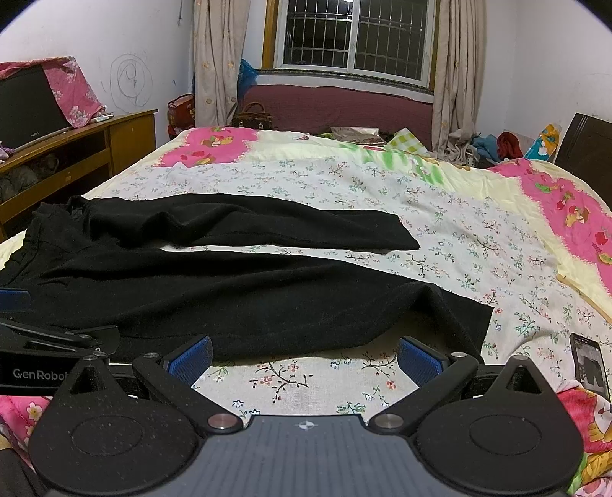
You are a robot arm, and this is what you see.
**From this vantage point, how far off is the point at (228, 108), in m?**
1.87m

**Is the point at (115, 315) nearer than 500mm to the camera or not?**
Yes

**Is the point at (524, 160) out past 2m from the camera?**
No

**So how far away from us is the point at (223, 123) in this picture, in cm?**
190cm

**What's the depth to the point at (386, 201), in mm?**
632mm

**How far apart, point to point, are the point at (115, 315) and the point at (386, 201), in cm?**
58cm

